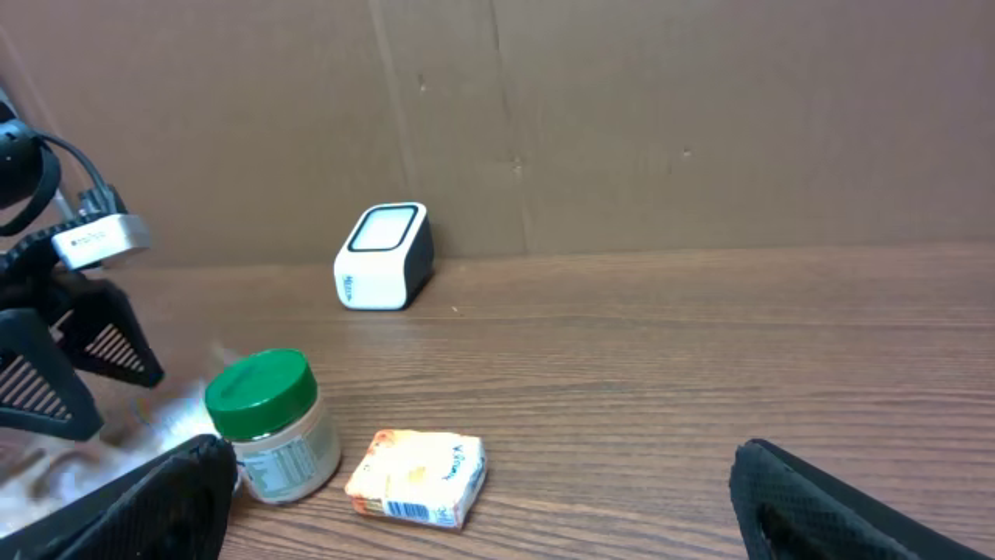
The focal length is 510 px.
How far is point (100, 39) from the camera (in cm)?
71.8
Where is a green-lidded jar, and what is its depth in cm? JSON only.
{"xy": [271, 417], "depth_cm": 30.8}
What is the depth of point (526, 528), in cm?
29.4
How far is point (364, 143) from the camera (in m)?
0.661
